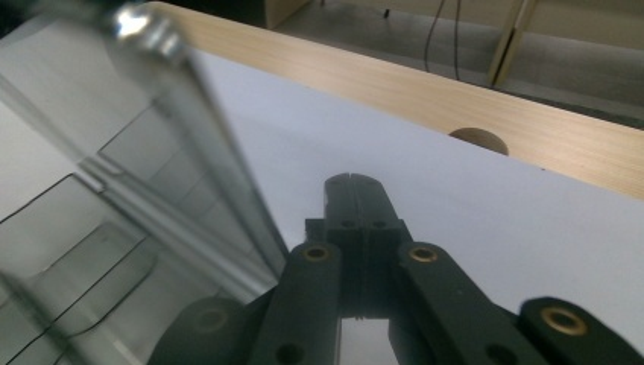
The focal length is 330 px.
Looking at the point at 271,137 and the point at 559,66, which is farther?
the point at 559,66

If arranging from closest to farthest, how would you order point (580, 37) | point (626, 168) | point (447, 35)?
point (626, 168)
point (580, 37)
point (447, 35)

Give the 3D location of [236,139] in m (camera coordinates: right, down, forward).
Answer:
(-0.070, -0.035, 0.270)

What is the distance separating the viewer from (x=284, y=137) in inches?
10.48

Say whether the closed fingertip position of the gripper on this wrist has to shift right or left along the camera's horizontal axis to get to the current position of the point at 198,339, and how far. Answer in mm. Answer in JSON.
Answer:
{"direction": "left", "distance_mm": 28}

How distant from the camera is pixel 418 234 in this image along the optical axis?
0.202 m

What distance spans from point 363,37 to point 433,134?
4.794 ft

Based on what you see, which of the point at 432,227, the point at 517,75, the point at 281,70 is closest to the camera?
the point at 432,227

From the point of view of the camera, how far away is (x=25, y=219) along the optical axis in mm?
231

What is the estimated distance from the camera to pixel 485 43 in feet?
4.730

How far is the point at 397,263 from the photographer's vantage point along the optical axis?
7.1 centimetres

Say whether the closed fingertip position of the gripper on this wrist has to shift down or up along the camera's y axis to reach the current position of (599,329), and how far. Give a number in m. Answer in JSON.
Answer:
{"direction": "down", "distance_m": 0.017}

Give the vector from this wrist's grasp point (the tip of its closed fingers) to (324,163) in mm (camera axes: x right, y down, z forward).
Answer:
(-7, -20, 132)

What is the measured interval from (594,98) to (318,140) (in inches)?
54.79

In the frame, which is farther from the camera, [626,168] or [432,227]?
[626,168]

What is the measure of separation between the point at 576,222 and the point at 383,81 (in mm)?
214

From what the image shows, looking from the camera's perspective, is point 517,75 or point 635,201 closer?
point 635,201

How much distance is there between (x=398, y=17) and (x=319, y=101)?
1.591 metres

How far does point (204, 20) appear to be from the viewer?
469mm

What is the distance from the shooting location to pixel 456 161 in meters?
0.236

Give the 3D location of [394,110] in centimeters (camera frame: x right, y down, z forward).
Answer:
(6.9, -6.8, 31.3)

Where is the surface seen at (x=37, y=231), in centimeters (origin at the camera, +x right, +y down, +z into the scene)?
(-19.4, 3.4, 22.3)

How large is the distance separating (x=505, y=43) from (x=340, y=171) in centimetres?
129.7

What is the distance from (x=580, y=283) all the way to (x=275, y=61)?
34.5cm

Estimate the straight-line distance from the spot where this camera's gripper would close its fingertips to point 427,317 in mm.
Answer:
59

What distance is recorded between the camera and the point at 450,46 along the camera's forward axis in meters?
1.460

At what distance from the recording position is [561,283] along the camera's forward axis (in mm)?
176
